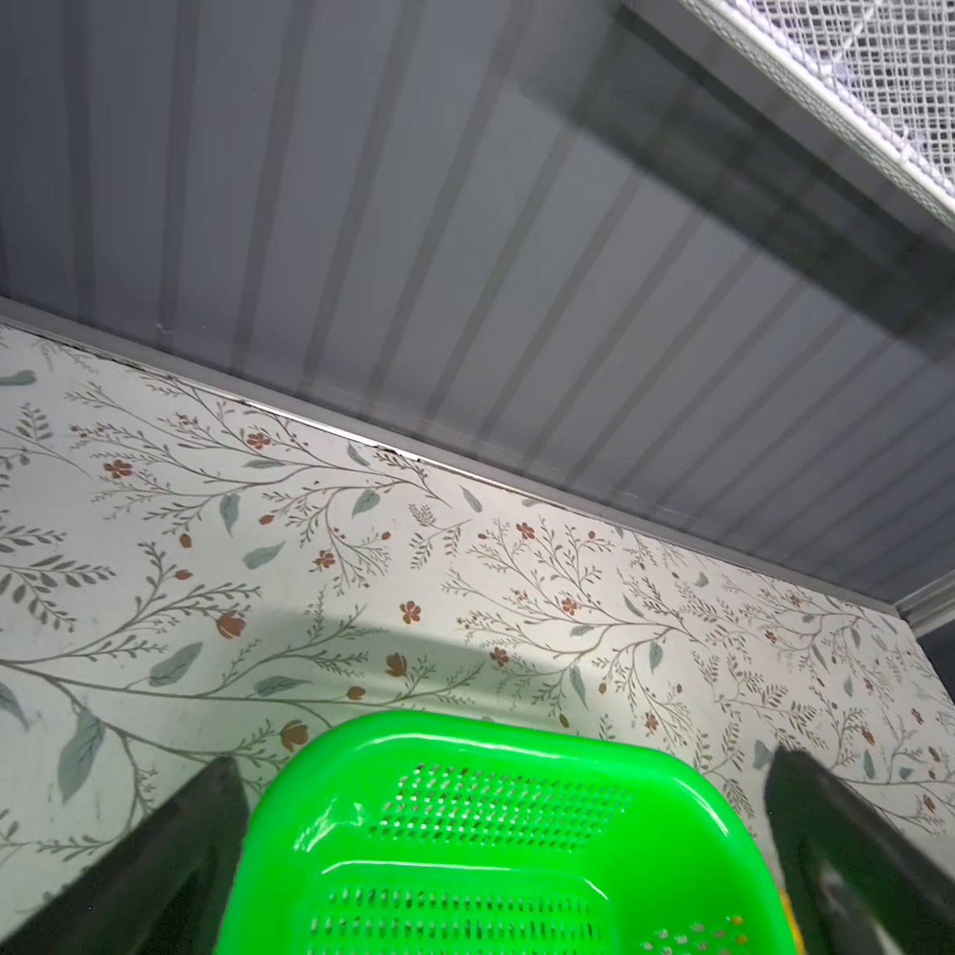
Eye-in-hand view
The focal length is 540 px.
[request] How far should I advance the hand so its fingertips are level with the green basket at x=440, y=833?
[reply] Measured along the approach axis, the fingertips are short of the green basket at x=440, y=833 by 4.6 in.
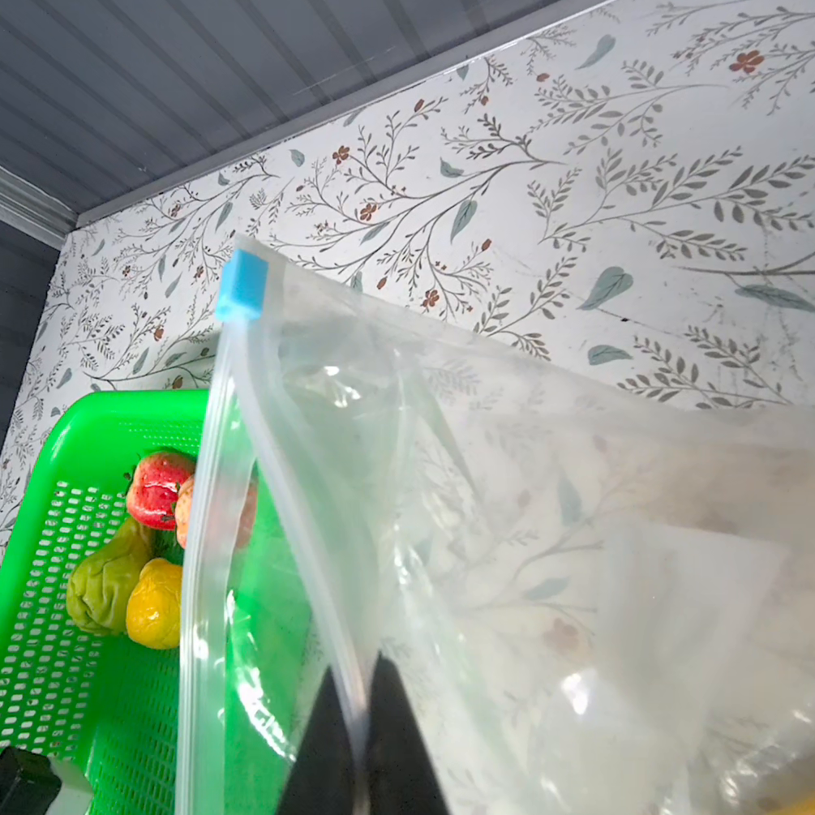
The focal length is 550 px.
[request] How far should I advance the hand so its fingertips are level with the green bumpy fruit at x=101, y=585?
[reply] Measured along the approach axis, the fingertips are short of the green bumpy fruit at x=101, y=585 by 9.4 in.
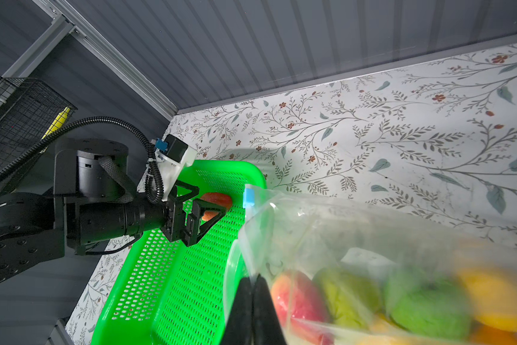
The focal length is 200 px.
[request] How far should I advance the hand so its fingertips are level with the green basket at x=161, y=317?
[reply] Measured along the approach axis, the fingertips are short of the green basket at x=161, y=317 by 7.2 in.
